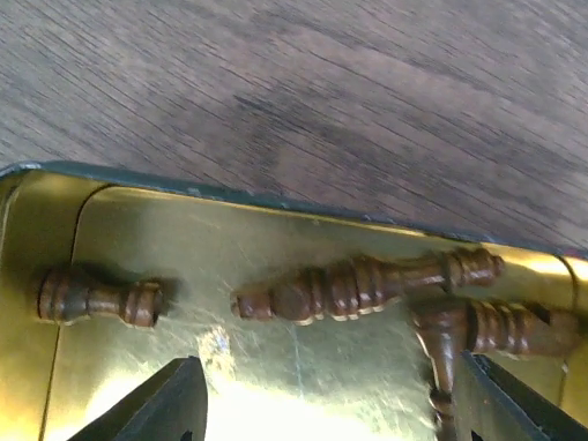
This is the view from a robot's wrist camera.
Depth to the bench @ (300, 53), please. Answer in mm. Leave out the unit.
156

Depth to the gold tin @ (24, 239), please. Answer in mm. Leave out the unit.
123

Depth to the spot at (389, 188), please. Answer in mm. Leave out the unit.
155

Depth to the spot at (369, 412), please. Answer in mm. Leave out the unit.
151

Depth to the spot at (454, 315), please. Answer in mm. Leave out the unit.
135

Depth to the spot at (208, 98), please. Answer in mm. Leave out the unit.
156

